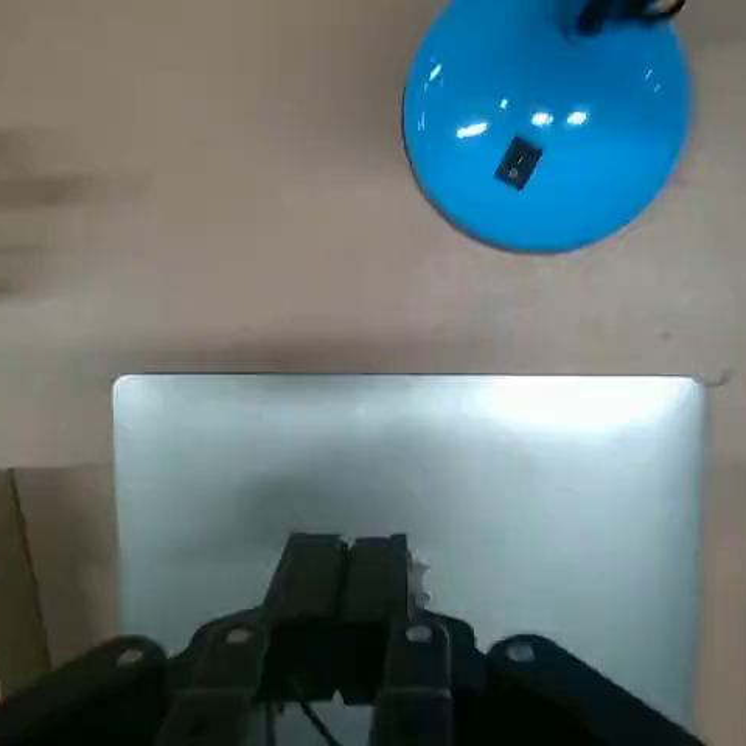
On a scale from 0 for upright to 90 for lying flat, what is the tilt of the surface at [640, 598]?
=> about 90°
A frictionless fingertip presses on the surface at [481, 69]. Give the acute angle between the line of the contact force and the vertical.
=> about 6°
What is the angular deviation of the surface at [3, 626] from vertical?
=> about 2°
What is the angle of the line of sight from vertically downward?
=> about 6°
